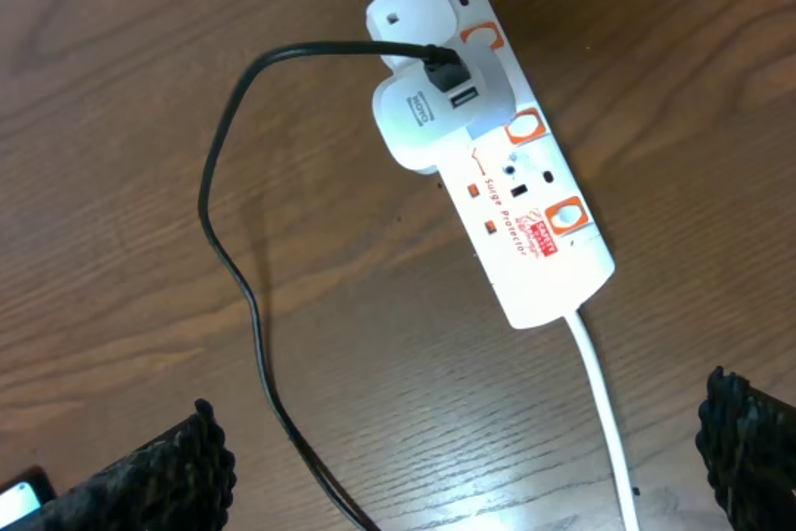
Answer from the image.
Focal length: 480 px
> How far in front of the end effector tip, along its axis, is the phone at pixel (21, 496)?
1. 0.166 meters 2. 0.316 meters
1
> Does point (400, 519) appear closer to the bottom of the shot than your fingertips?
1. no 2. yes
2
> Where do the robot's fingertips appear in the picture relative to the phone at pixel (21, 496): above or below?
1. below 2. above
2
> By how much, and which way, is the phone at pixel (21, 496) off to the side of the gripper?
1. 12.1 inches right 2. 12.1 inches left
2
